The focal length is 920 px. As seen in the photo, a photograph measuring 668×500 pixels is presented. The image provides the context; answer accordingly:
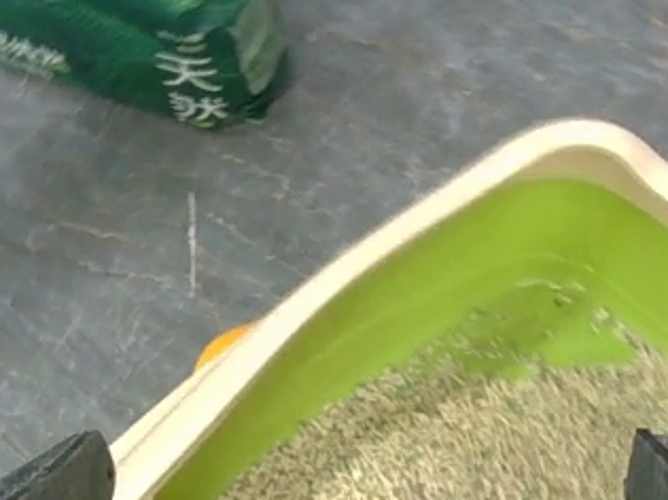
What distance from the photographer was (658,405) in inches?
18.34

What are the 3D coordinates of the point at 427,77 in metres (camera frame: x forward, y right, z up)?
(0.588, 0.060, 0.108)

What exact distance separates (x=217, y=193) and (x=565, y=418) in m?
0.247

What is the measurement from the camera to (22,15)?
54.4cm

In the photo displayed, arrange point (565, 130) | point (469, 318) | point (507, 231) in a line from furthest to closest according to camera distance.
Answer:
point (469, 318)
point (507, 231)
point (565, 130)

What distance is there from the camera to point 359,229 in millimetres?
544

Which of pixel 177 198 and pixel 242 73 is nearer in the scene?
pixel 242 73

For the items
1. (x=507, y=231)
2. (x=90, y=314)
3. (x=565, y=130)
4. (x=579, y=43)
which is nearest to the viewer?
(x=565, y=130)

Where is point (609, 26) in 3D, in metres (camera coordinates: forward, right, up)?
(0.591, 0.177, 0.142)

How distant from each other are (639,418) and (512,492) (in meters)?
0.085

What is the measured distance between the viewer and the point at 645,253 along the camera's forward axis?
451 mm

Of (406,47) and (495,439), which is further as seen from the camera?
(406,47)

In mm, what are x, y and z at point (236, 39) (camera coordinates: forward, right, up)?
(507, -51, 112)

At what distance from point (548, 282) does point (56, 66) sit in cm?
32.2

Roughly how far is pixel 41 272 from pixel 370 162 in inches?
8.17

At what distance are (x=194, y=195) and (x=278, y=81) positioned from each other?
88 millimetres

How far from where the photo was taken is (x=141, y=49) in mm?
517

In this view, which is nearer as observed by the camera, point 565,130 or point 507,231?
point 565,130

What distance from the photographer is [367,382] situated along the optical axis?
19.31 inches

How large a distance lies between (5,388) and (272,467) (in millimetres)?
166

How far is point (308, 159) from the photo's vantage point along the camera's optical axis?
0.569 m

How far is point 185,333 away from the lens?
1.724 ft

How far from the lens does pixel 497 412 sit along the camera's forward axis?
470 mm
